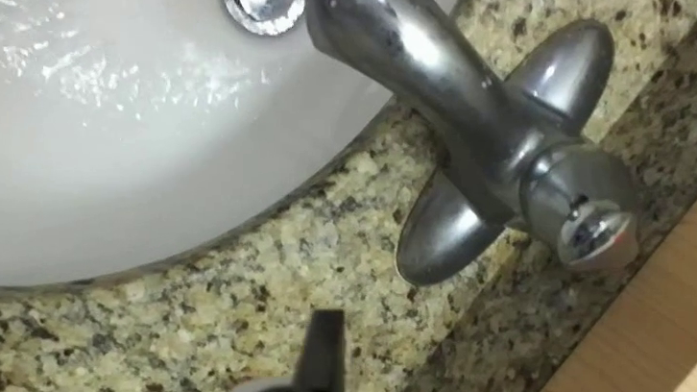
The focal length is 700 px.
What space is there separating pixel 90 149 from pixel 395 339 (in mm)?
181

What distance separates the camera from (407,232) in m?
0.362

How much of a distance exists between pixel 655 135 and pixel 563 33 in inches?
2.82

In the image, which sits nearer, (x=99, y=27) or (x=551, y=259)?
(x=99, y=27)

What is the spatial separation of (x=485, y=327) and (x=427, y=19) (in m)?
0.186

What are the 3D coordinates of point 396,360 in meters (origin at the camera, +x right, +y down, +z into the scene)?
(0.027, 0.093, 0.391)

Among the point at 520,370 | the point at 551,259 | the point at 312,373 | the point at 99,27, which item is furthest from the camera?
the point at 551,259

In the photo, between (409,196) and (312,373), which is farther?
(409,196)

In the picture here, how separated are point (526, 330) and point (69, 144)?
0.232 m

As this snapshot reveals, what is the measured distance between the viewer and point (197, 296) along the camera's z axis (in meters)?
0.343

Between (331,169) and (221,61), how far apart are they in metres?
0.070

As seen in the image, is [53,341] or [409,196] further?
[409,196]

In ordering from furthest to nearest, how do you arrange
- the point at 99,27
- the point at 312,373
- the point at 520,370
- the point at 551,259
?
1. the point at 551,259
2. the point at 520,370
3. the point at 99,27
4. the point at 312,373

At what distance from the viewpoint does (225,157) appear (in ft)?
1.122

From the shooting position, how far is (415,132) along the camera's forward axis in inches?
13.77

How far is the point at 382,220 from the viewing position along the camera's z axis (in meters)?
0.360

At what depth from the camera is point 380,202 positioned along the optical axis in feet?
1.171

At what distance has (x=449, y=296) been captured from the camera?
38.9 cm

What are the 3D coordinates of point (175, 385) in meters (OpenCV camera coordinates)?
(-0.086, 0.095, 0.354)

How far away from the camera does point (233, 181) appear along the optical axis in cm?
34.7

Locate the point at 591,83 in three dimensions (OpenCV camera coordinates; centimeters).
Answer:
(12.2, -5.6, 34.9)

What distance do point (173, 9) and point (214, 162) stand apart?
0.229 feet

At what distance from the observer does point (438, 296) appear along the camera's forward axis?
386 millimetres
